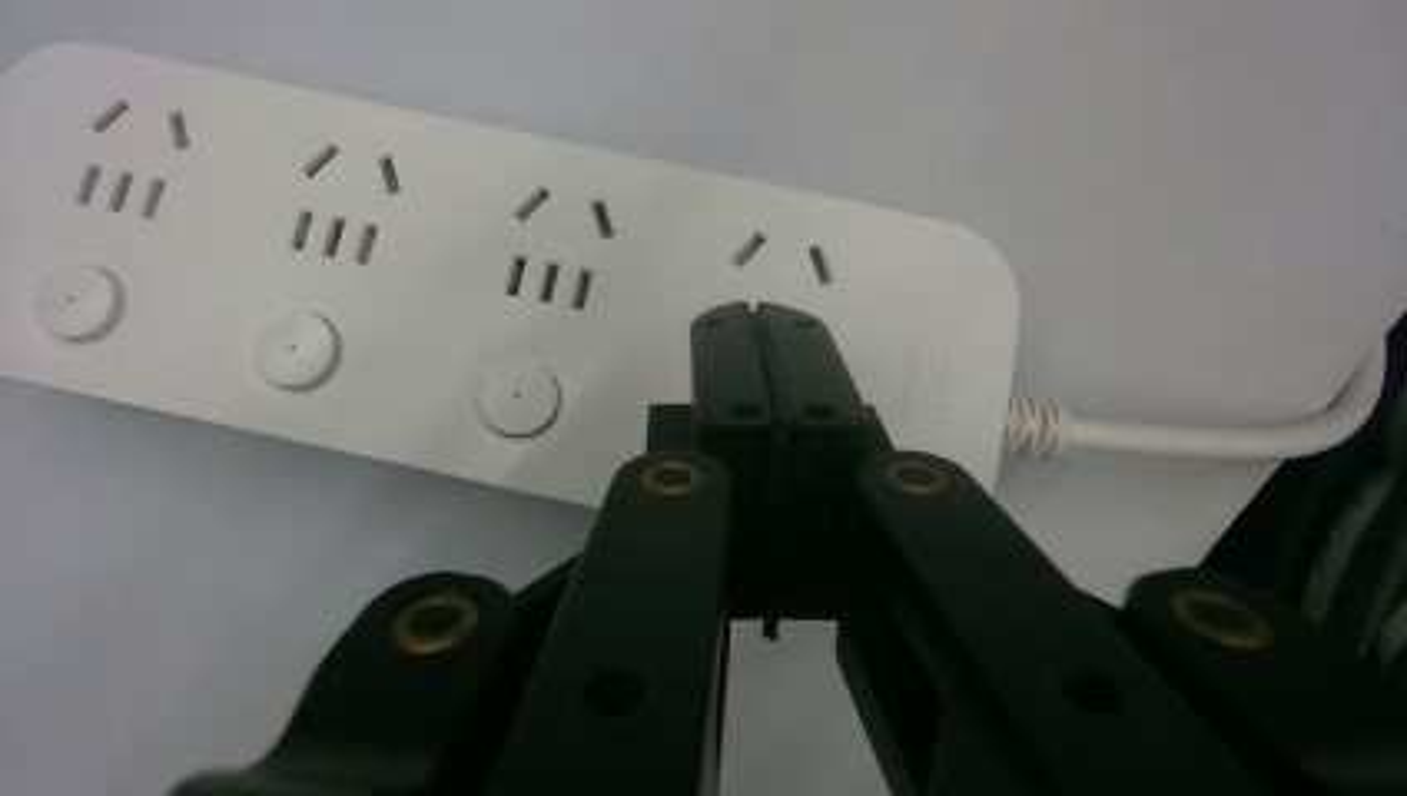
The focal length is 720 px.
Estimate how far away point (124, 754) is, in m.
0.153
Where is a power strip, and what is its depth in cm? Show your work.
Pixel: (343, 273)
Opposite edges: (457, 471), (527, 136)
Apparent size = √((527 - 457)² + (471 - 136)²) = 342 px
True size ≈ 6.7 cm
Depth = focal length · true size / apparent size = 720 · 6.7 / 342 = 14.1 cm
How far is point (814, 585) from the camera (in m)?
0.091
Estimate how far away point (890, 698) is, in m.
0.072
